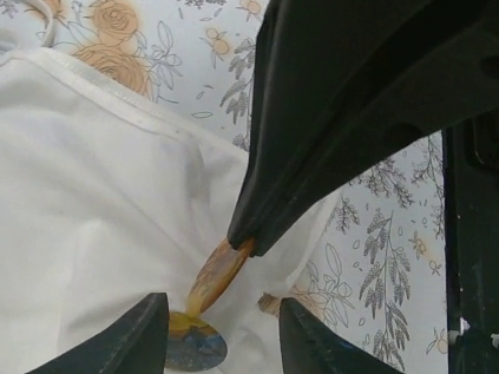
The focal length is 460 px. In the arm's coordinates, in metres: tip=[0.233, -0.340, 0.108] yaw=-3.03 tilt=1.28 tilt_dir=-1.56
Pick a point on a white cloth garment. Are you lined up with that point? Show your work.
White cloth garment: at (21, 218)
Spot straight below the gripper: (191, 329)
Gap right in the picture ≈ -0.075 m
Gap up in the picture ≈ 0.056 m
Picture right, in the arm's axes = (cos(yaw), sin(yaw)) = (cos(-3.03), sin(-3.03)) = (-0.994, -0.111)
Picture up, in the arm's axes = (-sin(yaw), cos(yaw)) = (0.111, -0.994)
Move = gap right * picture right + gap up * picture up = -0.075 * (-0.994, -0.111) + 0.056 * (0.111, -0.994) = (0.081, -0.047) m
Target = tip + move = (0.233, -0.340) + (0.081, -0.047) = (0.314, -0.387) m
Distance to move = sqrt(0.081^2 + (-0.047)^2) = 0.094 m
Lined up (within 0.02 m)? 0.094 >= 0.02, so no
